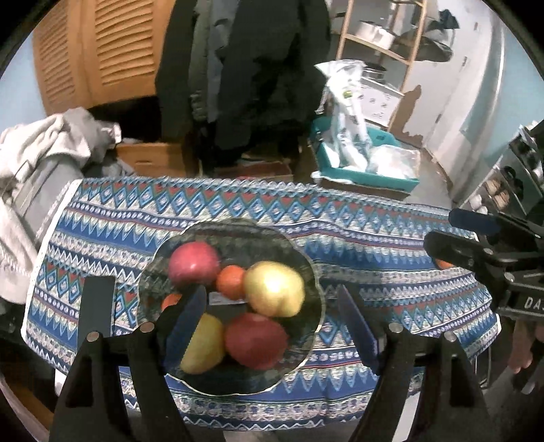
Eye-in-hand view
1. Distance of the spot at (x=252, y=310) from the lens? Answer in a sentence.
That's 0.251 metres.
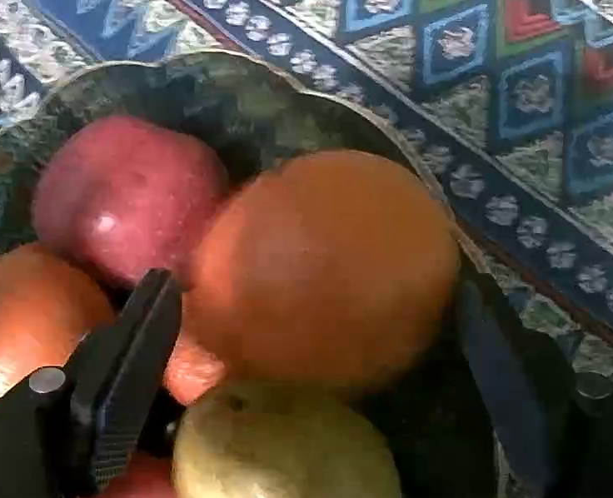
2. Distance of the spot at (x=215, y=336) from the lens? Answer in a sentence.
That's 0.125 metres.
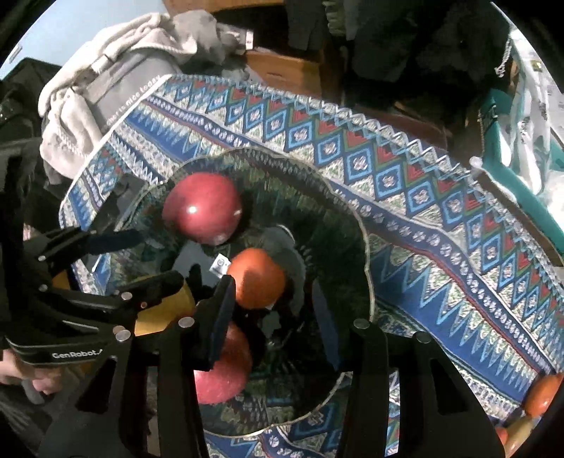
3. Distance of the spot at (x=293, y=359) from the lens? Answer in a sentence.
That's 0.151 metres.
